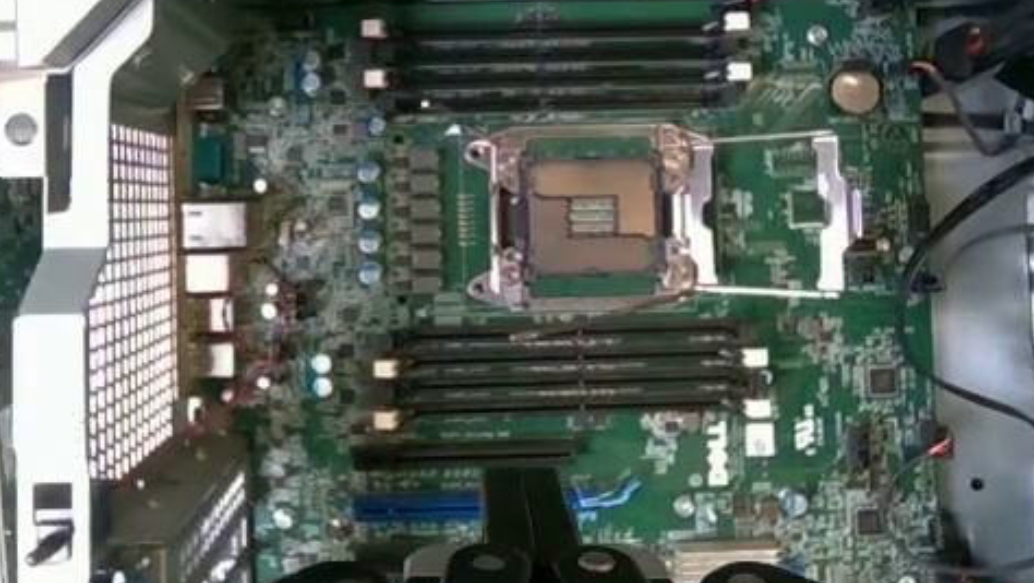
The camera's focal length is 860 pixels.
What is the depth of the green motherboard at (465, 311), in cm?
36.0
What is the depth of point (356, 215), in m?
0.359
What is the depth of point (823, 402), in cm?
35.8
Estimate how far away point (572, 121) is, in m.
0.362
